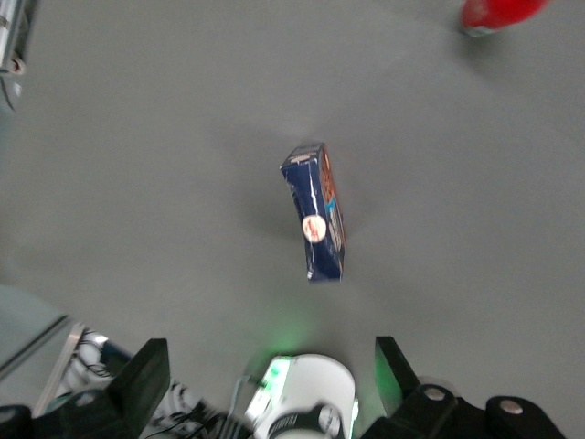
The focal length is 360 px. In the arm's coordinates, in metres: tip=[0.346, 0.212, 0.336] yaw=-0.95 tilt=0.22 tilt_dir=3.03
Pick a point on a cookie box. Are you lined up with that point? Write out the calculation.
Cookie box: at (315, 212)
Spot straight below the gripper: (311, 209)
Offset right in the image ≈ 0.003 m
Offset up in the image ≈ -0.004 m
Image right, in the arm's axes = (cos(yaw), sin(yaw)) = (cos(-0.95), sin(-0.95)) = (0.582, -0.813)
Image up, in the arm's axes = (-sin(yaw), cos(yaw)) = (0.813, 0.582)
Move = offset right × image right + offset up × image up = 0.003 × (0.582, -0.813) + (-0.004) × (0.813, 0.582) = (-0.002, -0.005) m
Target = tip + move = (0.346, 0.212) + (-0.002, -0.005) = (0.344, 0.207) m
Length of the move = √((-0.002)² + (-0.005)²) = 0.005 m
Lined up (within 0.02 m)? 0.005 < 0.02, so yes
